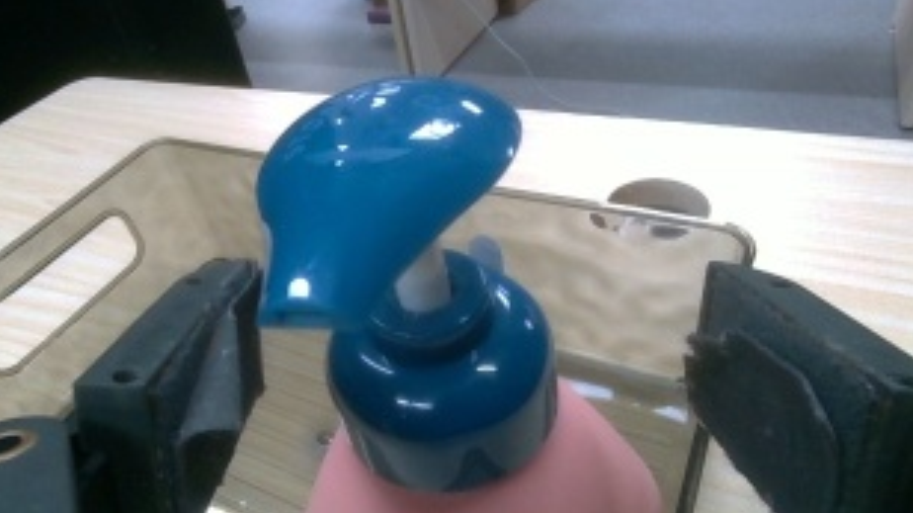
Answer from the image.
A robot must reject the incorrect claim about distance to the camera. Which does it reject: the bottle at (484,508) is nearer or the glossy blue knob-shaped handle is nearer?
The bottle is nearer.
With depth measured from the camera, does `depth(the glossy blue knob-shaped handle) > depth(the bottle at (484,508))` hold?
No.
